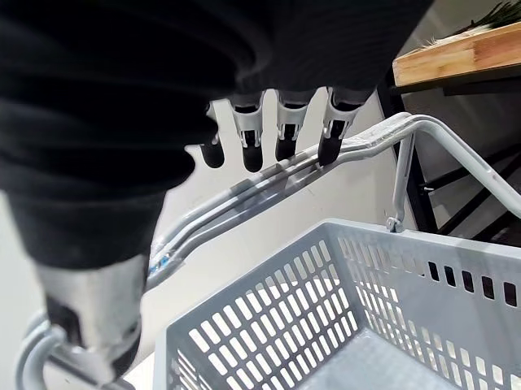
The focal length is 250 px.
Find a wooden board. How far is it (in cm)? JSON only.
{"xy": [491, 49], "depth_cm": 44.2}
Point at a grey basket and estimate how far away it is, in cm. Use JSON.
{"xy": [359, 306], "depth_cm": 38.7}
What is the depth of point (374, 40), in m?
0.063
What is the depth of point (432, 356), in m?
0.295
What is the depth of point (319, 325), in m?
0.372
